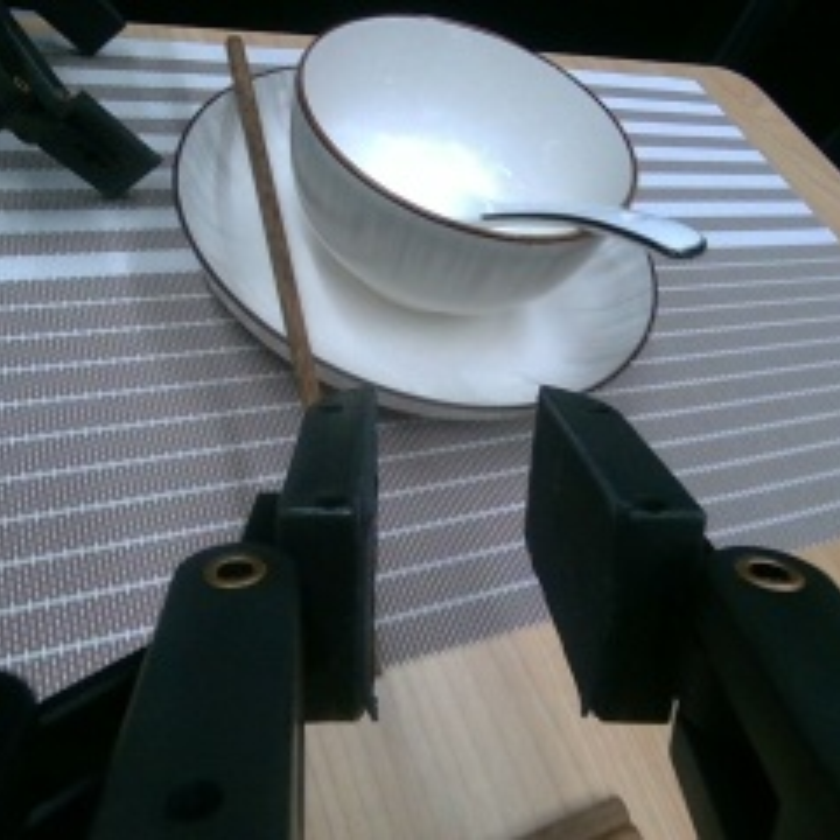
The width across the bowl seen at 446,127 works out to 10.9 cm.
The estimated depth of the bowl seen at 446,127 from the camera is 27.8 cm.
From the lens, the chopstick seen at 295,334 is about 21.9 cm away.
